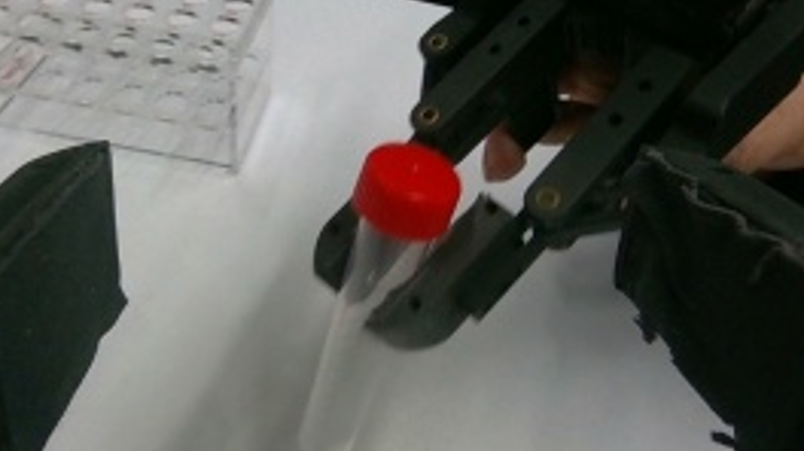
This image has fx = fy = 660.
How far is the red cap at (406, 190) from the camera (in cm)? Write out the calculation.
True size ~ 1.9 cm
Endpoints: (363, 174), (452, 207)
Size in pixels = sqrt((452 - 363)**2 + (207 - 174)**2) = 95 px
Depth = focal length * true size / size in pixels = 660 * 1.9 / 95 = 13.2 cm
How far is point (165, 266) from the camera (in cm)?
31.9
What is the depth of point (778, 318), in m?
0.064
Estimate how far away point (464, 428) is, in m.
0.267
